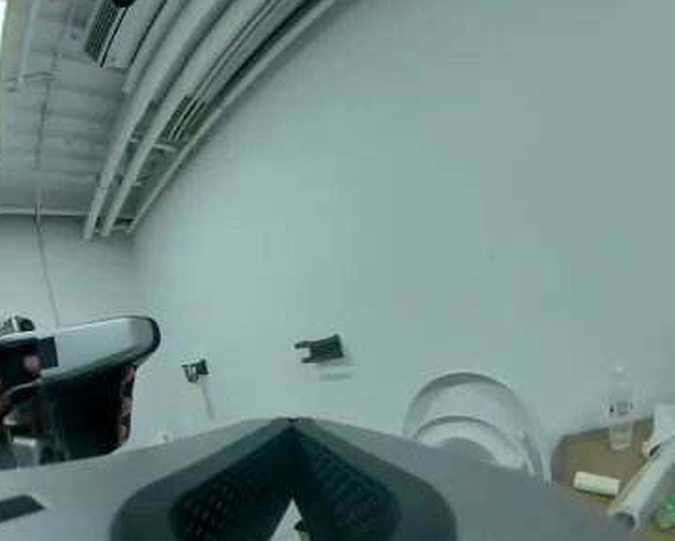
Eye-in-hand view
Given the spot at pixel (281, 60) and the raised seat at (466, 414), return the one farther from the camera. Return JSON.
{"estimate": "spot at pixel (281, 60)"}
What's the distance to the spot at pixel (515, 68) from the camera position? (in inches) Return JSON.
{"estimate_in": 29.0}
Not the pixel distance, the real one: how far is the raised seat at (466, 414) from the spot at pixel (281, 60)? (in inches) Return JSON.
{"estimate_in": 67.1}
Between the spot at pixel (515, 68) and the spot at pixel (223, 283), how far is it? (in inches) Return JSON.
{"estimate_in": 65.5}
